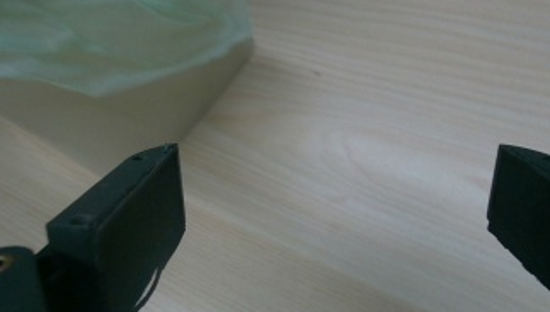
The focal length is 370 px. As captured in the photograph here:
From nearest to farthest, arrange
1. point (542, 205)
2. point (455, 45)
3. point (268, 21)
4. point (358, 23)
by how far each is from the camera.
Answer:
point (542, 205)
point (455, 45)
point (358, 23)
point (268, 21)

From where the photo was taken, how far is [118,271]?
6.6 centimetres

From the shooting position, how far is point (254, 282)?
0.187 m

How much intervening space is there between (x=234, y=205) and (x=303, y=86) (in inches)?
3.58

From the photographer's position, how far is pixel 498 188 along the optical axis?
0.270ft

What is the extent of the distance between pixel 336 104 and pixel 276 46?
7.1 cm

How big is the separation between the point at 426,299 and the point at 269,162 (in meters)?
0.108

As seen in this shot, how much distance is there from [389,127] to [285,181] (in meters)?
0.069

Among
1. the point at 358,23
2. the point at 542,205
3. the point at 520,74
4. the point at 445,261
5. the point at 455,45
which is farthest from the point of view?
the point at 358,23

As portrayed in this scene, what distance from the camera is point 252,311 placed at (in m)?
0.180

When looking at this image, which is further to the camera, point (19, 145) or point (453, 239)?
point (19, 145)

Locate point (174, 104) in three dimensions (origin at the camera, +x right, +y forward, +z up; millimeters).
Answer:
(-60, 226, 31)

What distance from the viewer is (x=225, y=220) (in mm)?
207

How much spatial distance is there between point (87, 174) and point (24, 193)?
42 mm

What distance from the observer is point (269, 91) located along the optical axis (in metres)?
0.247

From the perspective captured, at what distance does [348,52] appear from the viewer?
25.0 cm

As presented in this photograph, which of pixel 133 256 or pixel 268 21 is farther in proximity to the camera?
pixel 268 21

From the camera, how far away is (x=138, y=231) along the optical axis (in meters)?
0.072

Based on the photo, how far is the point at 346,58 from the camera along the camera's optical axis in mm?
247

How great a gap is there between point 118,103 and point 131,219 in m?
0.152

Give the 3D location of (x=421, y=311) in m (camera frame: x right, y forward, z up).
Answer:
(0.066, 0.163, -0.069)

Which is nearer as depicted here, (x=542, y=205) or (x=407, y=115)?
(x=542, y=205)

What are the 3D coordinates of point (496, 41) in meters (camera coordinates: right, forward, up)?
(0.145, 0.227, 0.074)
